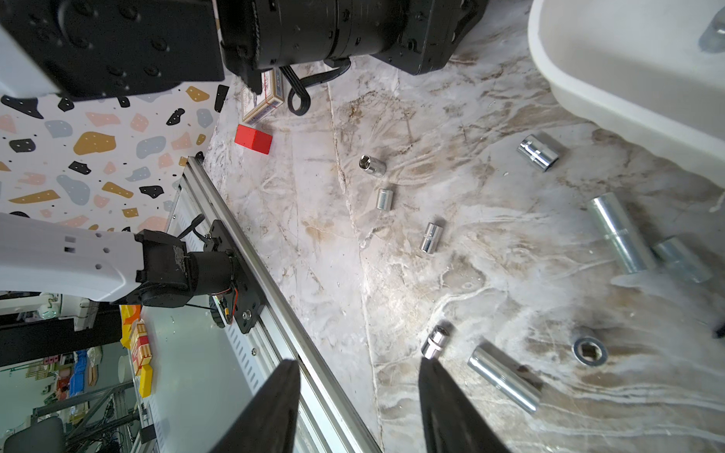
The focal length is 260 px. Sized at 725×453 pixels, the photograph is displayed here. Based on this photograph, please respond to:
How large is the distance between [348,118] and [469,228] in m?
0.188

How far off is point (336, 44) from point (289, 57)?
0.032 m

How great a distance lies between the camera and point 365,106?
30.2cm

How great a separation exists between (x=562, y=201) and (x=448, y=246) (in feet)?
0.291

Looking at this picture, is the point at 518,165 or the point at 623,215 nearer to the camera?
the point at 623,215

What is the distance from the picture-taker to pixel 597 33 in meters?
0.182

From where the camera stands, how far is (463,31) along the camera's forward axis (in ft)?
0.698

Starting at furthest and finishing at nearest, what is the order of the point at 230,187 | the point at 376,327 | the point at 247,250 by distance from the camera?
the point at 230,187 → the point at 247,250 → the point at 376,327

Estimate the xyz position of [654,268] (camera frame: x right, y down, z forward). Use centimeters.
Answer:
(17.9, 2.4, 16.2)

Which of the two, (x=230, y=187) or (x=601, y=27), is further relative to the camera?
(x=230, y=187)

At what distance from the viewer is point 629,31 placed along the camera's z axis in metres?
0.173

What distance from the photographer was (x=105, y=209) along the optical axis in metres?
0.550

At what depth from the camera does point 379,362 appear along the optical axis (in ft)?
0.885

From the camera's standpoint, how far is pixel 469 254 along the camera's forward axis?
0.225 meters

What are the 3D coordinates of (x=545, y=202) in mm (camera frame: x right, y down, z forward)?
(137, -17, 196)

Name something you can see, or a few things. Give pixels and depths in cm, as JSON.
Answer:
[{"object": "long socket", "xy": [502, 376], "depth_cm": 19.2}]

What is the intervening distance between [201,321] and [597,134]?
2.004 ft

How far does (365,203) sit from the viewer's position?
0.962 feet
